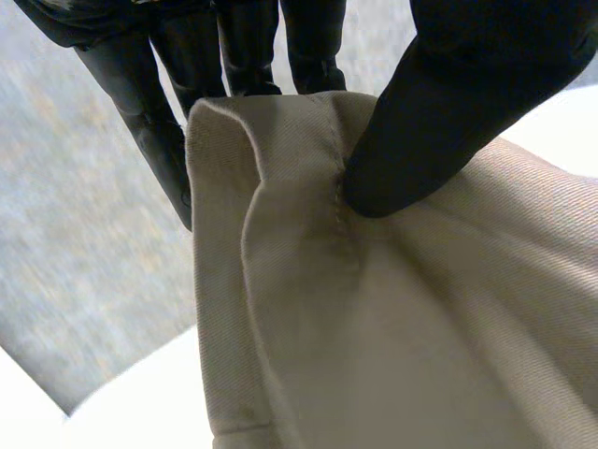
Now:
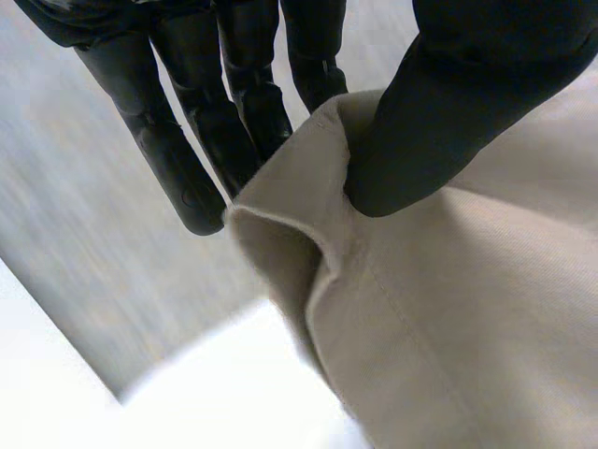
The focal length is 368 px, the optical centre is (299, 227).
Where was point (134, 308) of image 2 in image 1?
[84, 326]
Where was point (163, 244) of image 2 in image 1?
[115, 266]
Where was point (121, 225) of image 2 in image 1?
[72, 249]
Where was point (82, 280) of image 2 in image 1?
[30, 301]
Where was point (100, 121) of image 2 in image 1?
[50, 148]
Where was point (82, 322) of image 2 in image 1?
[30, 341]
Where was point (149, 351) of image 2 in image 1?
[99, 366]
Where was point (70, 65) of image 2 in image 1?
[18, 92]
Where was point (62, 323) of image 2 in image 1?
[7, 343]
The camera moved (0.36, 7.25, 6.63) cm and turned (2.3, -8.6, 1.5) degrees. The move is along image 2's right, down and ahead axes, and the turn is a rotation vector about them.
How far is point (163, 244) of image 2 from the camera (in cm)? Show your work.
Match in image 1: (115, 266)
Lens distortion: small
Corrected for the turn = (115, 266) rotated by (-2.3, 8.6, -1.5) degrees = (180, 282)
Disparity in y = 282 - 244 = 38 px
Pixels from centre = 282 - 227 = 55 px
Depth = (focal length × move down - pixels from centre × move ahead) / disparity = (368 × 7.25 - 55 × 6.63) / 38 = (2668 - 364.65) / 38 = 2303.35 / 38 = 60.6 cm
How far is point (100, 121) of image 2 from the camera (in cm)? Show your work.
Match in image 1: (50, 148)
Lens distortion: small
Corrected for the turn = (50, 148) rotated by (-2.3, 8.6, -1.5) degrees = (123, 174)
Disparity in y = 174 - 121 = 53 px
Pixels from centre = 174 - 227 = -53 px
Depth = (focal length × move down - pixels from centre × move ahead) / disparity = (368 × 7.25 - (-53) × 6.63) / 53 = (2668 - (-351.39)) / 53 = 3019.39 / 53 = 57.0 cm
